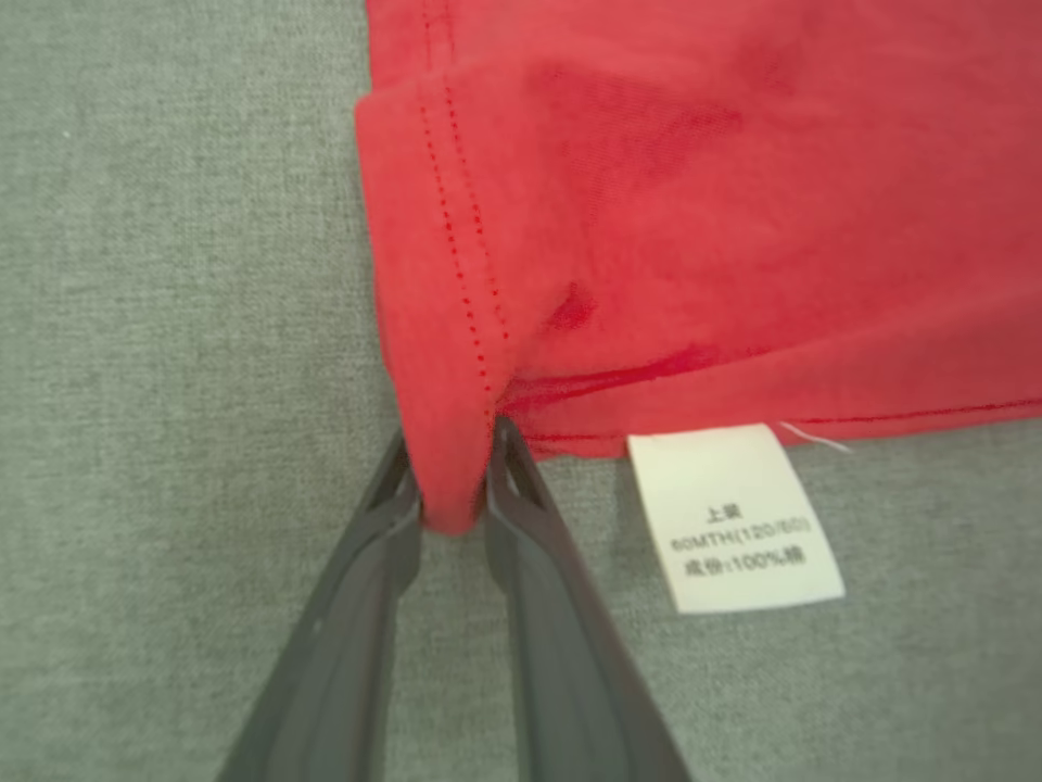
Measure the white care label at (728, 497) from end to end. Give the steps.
True size ≈ 3.1 cm
Edge pixels: (708, 430), (761, 608)
Size in pixels = sqrt((761 - 708)^2 + (608 - 430)^2) = 186 px
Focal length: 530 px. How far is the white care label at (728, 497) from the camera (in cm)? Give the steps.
Distance from the camera = focal length * true size / size in pixels = 530 * 3.1 / 186 = 8.8 cm
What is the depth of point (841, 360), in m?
0.10
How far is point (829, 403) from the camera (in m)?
0.10
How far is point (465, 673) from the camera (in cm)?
8.9
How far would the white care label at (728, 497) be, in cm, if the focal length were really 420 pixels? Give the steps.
Distance from the camera = focal length * true size / size in pixels = 420 * 3.1 / 186 = 7.0 cm
